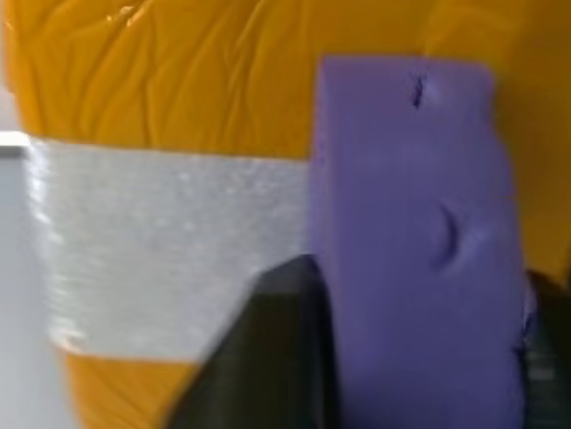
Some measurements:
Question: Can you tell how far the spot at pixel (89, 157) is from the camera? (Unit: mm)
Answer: 106

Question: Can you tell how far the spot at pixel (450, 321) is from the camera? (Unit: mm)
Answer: 70

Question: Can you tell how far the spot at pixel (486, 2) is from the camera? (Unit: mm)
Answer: 85

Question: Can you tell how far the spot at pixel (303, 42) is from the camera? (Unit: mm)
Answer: 90

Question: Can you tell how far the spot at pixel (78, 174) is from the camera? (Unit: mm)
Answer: 108

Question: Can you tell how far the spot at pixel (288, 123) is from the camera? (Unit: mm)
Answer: 99

